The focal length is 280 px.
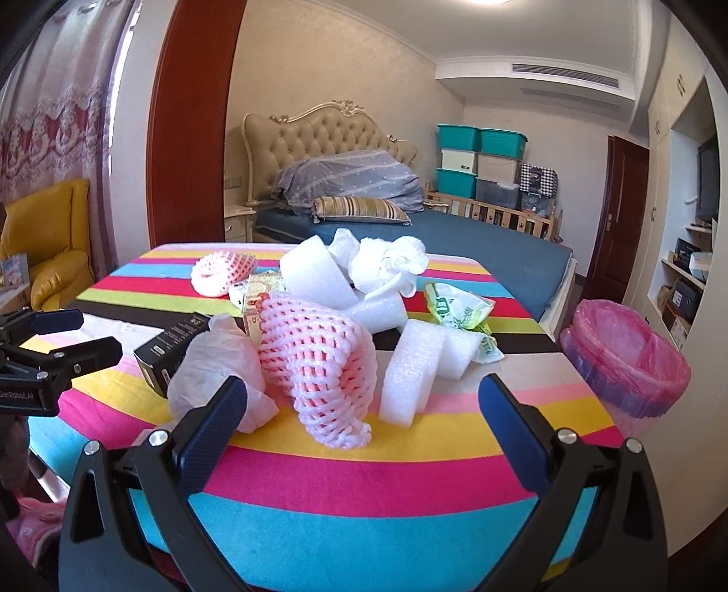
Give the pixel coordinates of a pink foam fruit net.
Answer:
(318, 364)

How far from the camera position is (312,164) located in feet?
5.822

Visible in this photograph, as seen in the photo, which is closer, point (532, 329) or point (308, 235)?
point (532, 329)

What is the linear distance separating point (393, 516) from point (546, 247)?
6.688 feet

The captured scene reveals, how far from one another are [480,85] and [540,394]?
429.3 centimetres

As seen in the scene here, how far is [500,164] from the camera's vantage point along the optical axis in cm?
284.5

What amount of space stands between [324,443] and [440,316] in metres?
0.175

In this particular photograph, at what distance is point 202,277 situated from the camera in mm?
354

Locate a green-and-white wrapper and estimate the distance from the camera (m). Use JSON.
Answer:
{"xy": [460, 312], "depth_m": 0.278}

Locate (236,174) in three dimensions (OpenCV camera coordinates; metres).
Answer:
(-0.970, -0.948, 1.823)

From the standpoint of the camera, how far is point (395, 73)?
248.7 cm

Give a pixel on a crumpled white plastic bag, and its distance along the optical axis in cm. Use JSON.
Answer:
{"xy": [213, 369], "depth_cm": 15.9}

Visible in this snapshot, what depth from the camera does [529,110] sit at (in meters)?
2.876

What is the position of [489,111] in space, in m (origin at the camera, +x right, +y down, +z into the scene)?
(1.957, -2.934, 3.341)

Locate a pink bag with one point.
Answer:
[627, 359]

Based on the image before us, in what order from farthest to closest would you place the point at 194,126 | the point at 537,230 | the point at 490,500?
the point at 537,230 > the point at 194,126 > the point at 490,500

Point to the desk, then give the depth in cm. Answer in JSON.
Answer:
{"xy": [345, 482], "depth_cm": 15.2}

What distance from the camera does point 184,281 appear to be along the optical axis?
40.7 cm

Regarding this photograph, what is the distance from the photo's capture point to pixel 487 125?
3.456m

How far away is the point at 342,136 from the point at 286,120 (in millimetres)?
575

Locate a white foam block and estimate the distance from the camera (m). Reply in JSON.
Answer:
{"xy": [406, 373], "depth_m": 0.201}

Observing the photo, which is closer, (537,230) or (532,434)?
(532,434)

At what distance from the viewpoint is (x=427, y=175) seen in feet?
11.298
